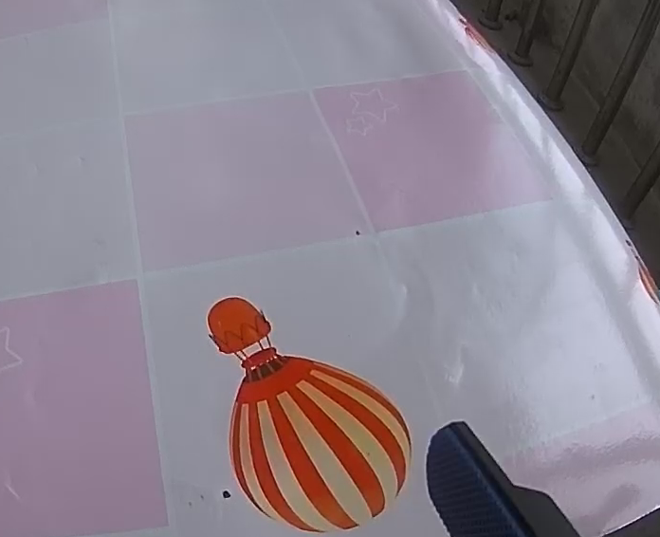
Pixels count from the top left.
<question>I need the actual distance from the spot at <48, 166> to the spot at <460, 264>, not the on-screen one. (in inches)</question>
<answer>7.1</answer>
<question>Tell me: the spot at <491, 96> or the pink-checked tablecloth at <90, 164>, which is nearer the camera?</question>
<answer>pink-checked tablecloth at <90, 164></answer>
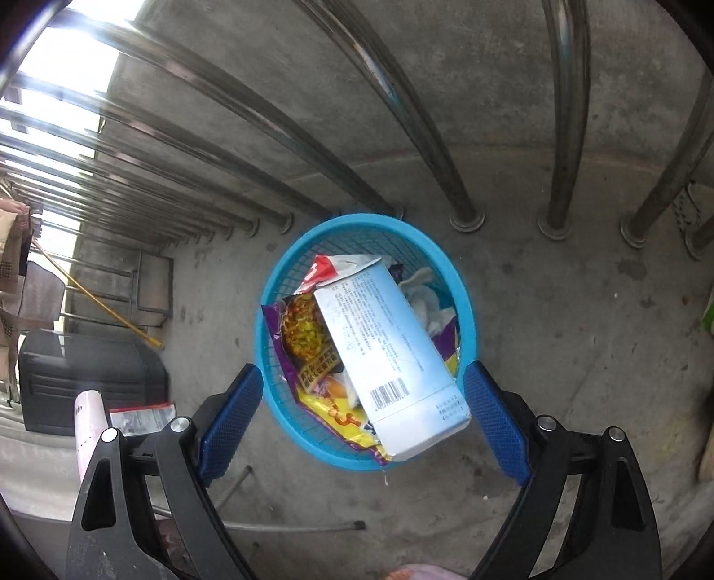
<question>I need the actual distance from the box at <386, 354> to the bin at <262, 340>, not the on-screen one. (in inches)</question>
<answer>6.5</answer>
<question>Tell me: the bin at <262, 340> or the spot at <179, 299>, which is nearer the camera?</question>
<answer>bin at <262, 340></answer>
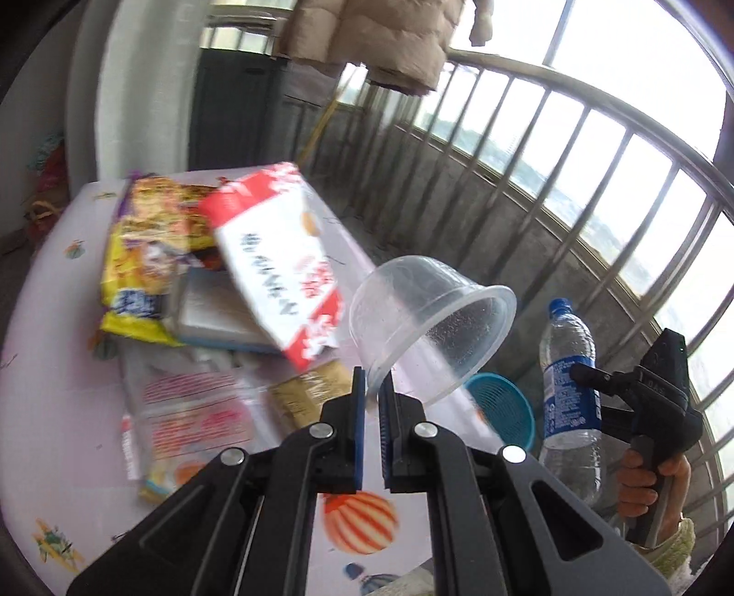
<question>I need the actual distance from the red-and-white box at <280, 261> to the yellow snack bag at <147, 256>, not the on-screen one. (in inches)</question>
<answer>5.7</answer>
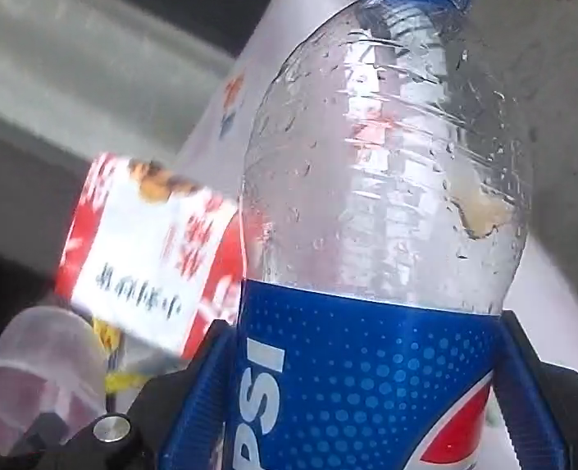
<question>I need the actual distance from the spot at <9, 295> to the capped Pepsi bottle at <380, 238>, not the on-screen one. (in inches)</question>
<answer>114.2</answer>
